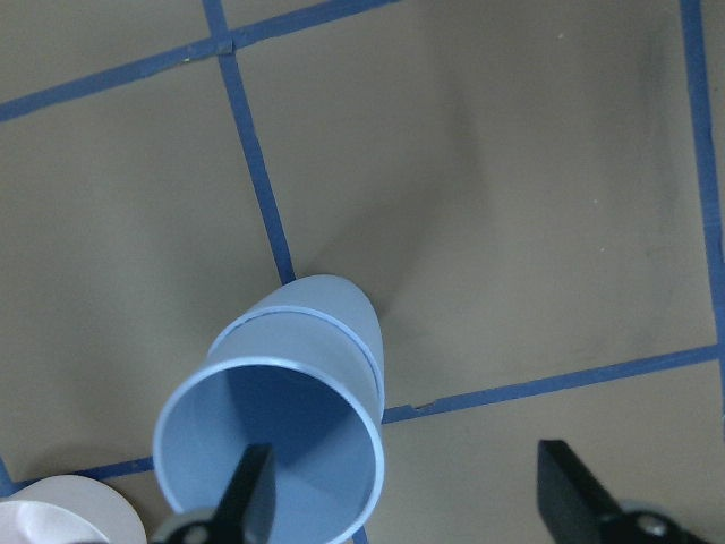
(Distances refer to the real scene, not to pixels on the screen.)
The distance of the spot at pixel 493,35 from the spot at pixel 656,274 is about 16.3 cm.
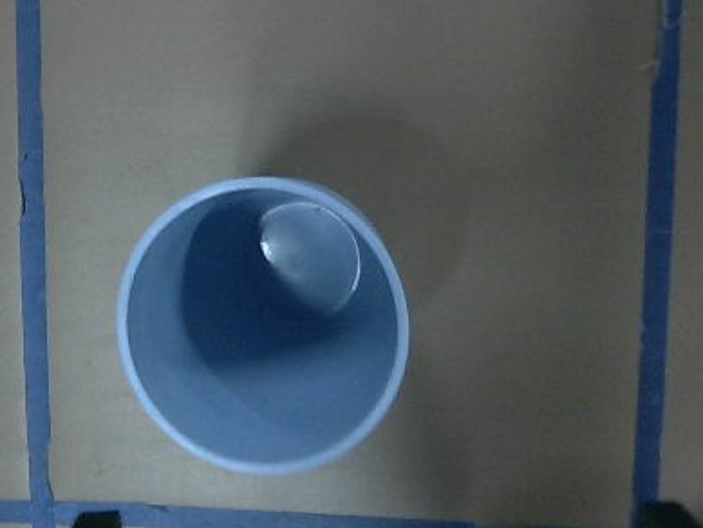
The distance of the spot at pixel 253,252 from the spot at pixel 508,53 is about 12.1 cm.
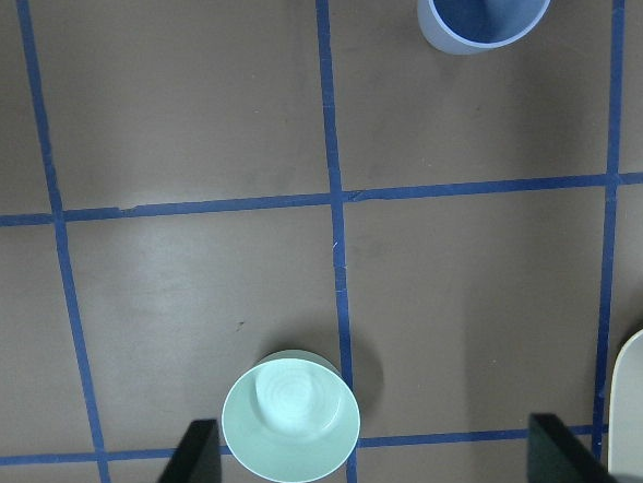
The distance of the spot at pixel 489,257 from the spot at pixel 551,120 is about 12.6 cm.
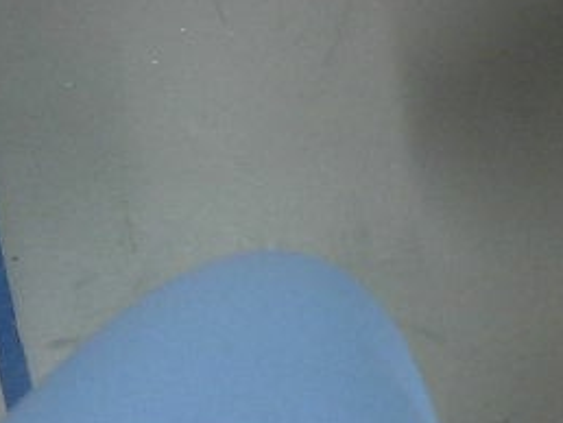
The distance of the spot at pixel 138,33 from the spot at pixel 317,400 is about 17.1 cm.
